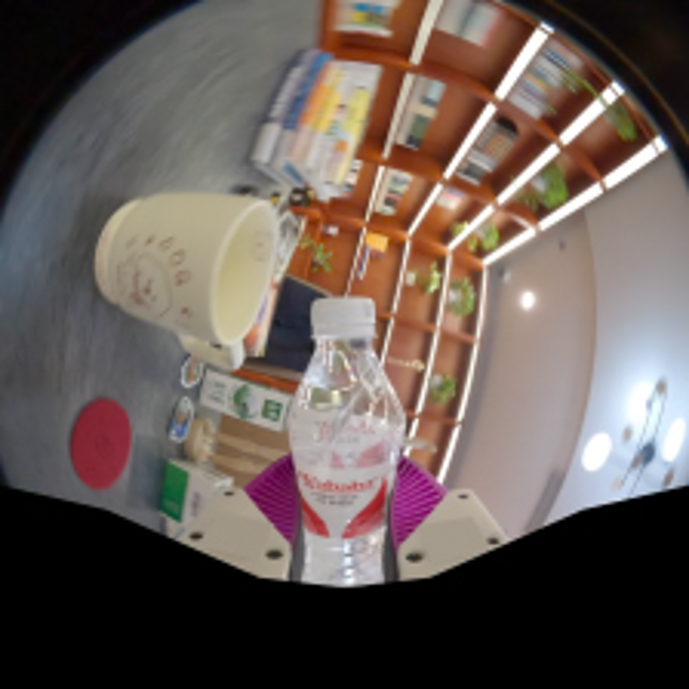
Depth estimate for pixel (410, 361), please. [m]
2.406
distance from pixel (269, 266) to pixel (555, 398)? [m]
1.960
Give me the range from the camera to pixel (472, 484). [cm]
196.5
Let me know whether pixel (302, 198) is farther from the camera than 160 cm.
yes
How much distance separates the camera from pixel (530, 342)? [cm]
179.4
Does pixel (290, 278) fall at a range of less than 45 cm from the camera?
no
